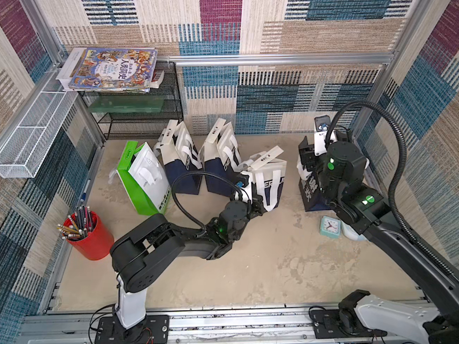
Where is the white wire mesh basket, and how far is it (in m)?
(24, 153), 0.720 m
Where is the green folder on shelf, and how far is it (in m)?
(106, 103), 1.002 m
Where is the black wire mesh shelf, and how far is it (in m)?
(117, 125), 1.216 m
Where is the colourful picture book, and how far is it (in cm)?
(112, 68), 81.7 cm
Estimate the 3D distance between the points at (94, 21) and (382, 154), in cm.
116.9
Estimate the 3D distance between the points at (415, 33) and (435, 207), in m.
0.572
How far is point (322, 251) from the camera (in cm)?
89.2
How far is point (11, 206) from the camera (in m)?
0.736
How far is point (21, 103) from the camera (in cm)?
78.1
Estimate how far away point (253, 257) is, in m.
0.880
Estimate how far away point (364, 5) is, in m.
0.842
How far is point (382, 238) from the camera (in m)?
0.477
